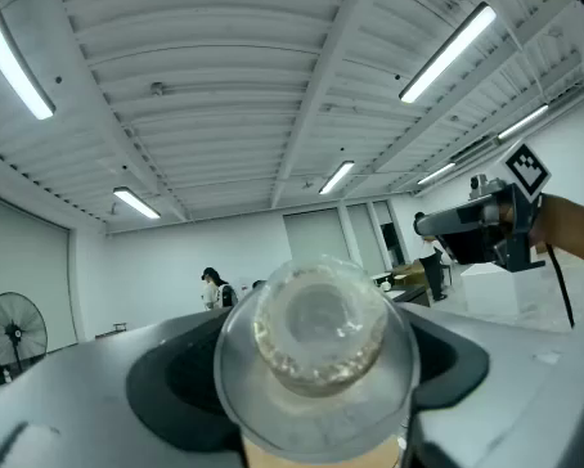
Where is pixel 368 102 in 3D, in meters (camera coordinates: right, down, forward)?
(0.909, -1.623, 1.941)

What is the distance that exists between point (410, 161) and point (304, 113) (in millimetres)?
3510

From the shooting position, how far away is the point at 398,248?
556.9 cm

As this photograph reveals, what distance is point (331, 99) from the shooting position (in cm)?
185.7

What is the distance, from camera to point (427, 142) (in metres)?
3.13

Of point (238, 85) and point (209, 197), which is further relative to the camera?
point (209, 197)

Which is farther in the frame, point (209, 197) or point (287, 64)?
point (209, 197)

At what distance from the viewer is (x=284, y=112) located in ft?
6.35

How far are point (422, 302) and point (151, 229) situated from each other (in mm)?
5225

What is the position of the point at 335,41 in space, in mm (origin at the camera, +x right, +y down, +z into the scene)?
(280, -1447, 1034)

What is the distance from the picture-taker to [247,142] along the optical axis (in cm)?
236.6

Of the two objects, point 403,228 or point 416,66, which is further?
point 403,228

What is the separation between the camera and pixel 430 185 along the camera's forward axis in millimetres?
5306

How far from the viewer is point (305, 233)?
5.07m

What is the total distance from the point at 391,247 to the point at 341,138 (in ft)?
13.67

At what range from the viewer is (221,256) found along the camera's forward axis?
170.31 inches

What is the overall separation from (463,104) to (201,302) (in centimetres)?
620.1
